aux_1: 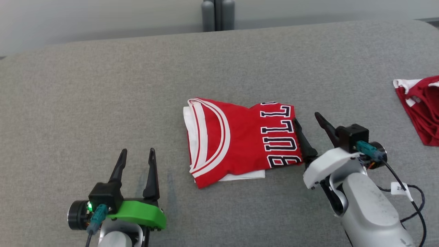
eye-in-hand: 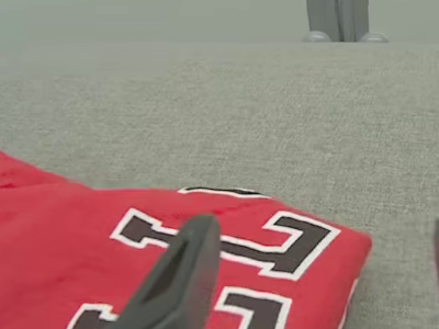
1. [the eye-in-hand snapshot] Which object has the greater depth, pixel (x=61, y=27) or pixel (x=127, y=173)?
I'd go with pixel (x=61, y=27).
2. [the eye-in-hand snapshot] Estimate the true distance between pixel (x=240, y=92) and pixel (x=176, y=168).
approx 76 mm
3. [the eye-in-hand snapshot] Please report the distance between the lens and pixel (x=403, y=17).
Depth: 610 mm.
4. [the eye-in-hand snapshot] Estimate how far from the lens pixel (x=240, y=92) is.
The camera is 320 mm from pixel (x=240, y=92).
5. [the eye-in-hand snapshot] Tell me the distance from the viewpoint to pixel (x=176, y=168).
Maybe 267 mm.
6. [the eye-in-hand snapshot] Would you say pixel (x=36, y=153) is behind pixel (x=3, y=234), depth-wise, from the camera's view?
Yes.
